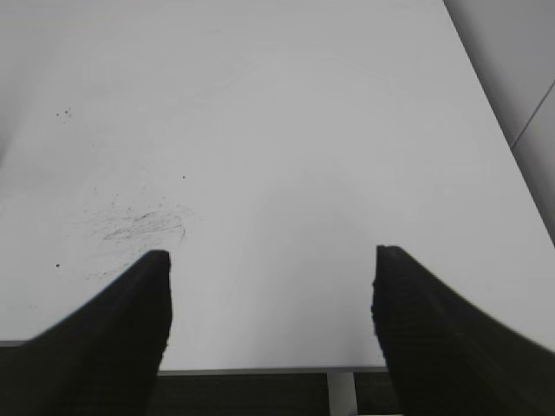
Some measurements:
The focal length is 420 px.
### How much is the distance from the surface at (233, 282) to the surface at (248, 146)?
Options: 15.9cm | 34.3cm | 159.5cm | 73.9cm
15.9cm

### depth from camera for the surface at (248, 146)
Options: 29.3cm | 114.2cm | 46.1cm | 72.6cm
46.1cm

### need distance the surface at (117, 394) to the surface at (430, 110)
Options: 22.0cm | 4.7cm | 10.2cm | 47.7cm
47.7cm

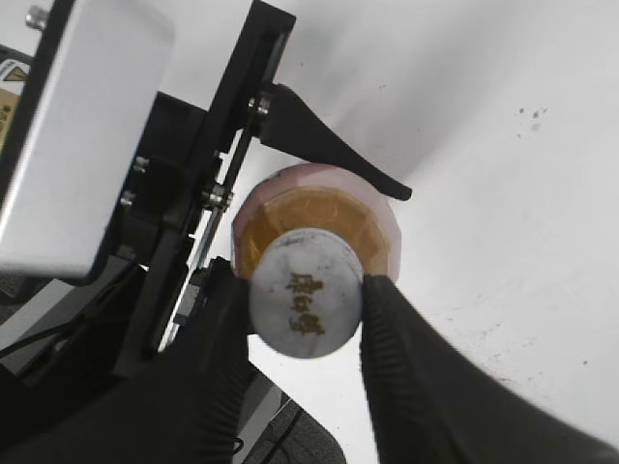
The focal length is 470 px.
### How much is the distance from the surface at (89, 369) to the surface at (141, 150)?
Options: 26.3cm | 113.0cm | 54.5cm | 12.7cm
54.5cm

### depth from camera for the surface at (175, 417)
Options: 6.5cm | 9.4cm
6.5cm

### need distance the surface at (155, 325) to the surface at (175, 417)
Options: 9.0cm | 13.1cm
13.1cm

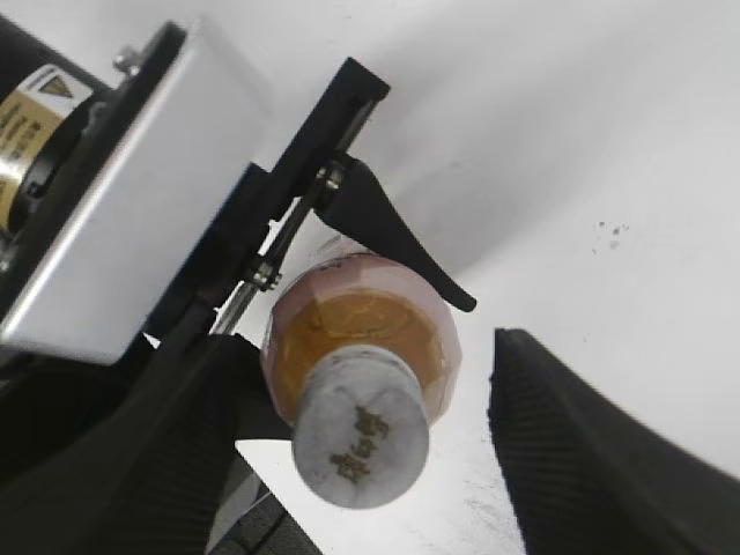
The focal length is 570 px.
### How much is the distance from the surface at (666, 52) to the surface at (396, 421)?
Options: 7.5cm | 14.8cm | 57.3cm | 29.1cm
29.1cm

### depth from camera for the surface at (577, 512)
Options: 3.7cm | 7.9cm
7.9cm

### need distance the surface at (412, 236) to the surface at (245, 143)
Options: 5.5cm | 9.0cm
9.0cm

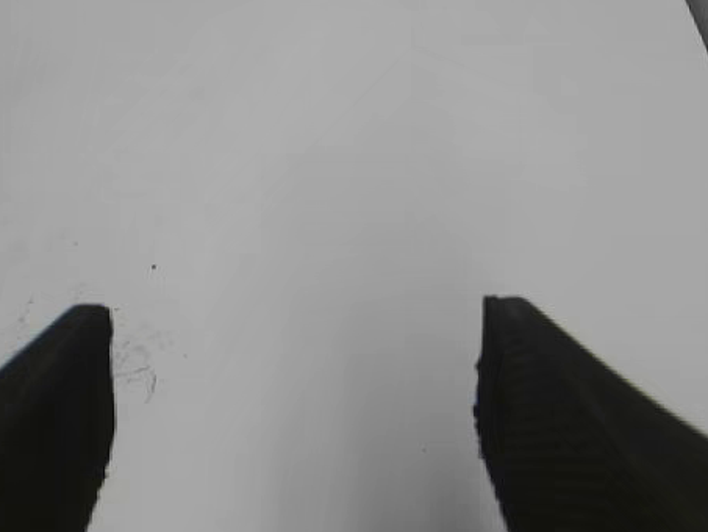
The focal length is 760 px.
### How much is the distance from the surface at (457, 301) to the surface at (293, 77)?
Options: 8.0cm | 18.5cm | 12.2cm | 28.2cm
18.5cm

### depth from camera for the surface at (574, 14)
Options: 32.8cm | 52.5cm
52.5cm

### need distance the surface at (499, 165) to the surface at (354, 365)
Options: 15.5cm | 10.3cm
15.5cm

